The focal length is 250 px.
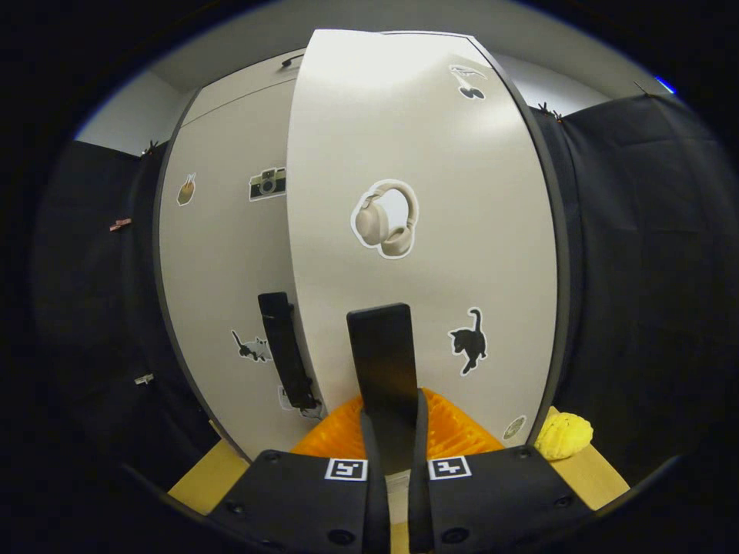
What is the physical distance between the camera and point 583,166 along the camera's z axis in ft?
1.119

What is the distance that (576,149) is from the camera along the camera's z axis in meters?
0.337

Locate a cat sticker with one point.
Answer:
(468, 340)

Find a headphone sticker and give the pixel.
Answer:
(385, 219)

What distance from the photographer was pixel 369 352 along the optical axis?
0.114m

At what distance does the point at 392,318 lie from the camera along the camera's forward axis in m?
0.113
